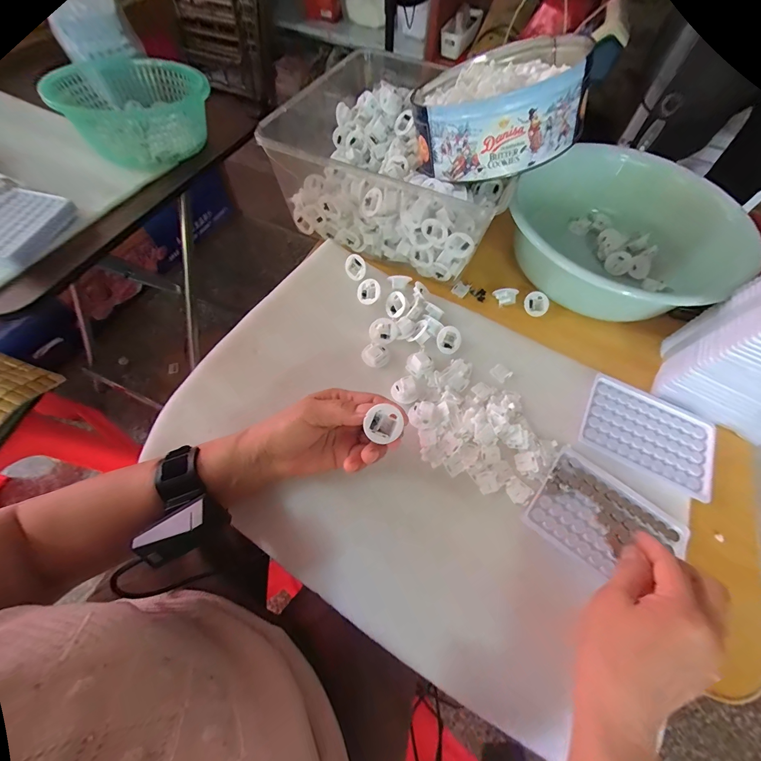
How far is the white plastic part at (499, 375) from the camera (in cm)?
39.8
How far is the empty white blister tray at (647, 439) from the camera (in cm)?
36.7
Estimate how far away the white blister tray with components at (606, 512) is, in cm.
32.3
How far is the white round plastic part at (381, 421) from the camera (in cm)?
28.7
